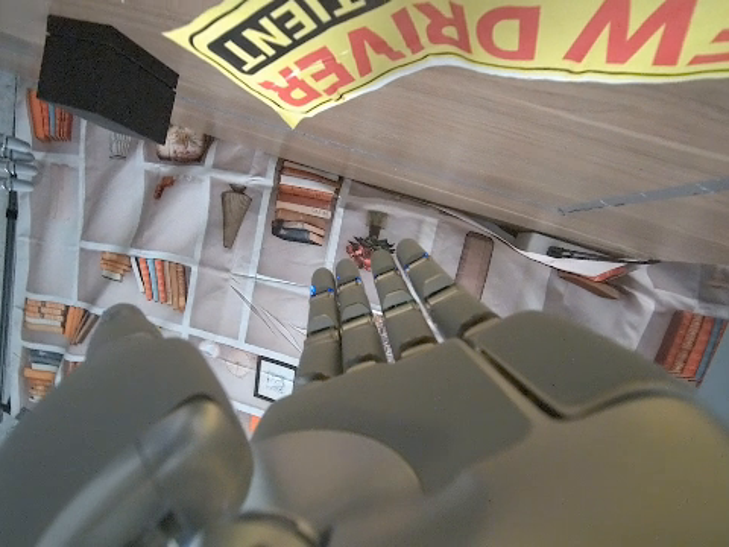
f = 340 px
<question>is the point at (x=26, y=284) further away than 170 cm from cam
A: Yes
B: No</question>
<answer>B</answer>
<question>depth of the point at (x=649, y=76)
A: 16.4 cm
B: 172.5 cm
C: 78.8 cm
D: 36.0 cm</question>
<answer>A</answer>
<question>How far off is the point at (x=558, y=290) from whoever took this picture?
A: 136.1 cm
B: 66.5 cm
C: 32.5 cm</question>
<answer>B</answer>
